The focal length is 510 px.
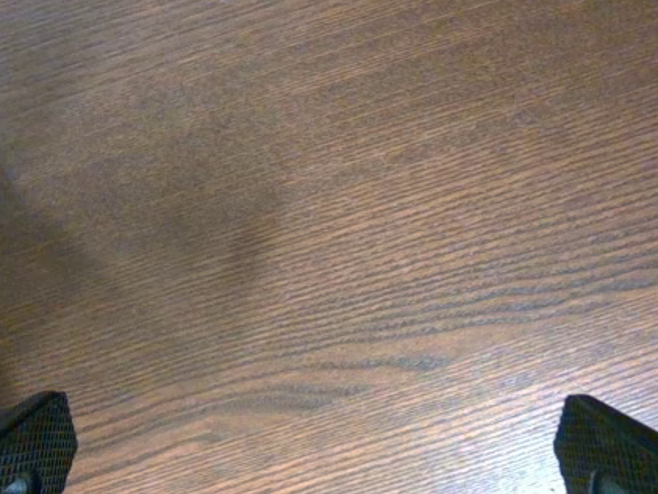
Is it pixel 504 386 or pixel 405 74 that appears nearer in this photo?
pixel 504 386

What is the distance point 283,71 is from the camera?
23.6 cm

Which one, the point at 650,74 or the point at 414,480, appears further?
the point at 650,74

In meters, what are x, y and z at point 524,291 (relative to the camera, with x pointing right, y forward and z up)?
(0.083, 0.218, -0.019)

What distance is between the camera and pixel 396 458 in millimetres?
207

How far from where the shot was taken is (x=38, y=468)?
8.3cm

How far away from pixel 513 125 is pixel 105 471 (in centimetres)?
23.0

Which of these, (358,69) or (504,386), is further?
(358,69)

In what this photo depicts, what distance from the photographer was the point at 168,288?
0.718ft

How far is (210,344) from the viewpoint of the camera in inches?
8.45

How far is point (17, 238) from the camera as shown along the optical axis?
0.731ft

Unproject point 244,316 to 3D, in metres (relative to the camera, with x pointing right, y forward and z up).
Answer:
(-0.036, 0.217, -0.030)

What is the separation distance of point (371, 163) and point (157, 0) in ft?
0.441

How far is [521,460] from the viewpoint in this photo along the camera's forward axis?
8.15 inches

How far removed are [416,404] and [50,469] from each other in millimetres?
151

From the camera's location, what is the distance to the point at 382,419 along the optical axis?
21.0 cm

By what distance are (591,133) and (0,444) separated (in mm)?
242

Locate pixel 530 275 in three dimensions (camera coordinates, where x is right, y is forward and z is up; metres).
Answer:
(0.086, 0.219, -0.012)

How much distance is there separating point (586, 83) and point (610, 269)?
0.282ft

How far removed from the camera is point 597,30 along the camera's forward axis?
23.9 cm

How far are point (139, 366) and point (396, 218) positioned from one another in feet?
0.417
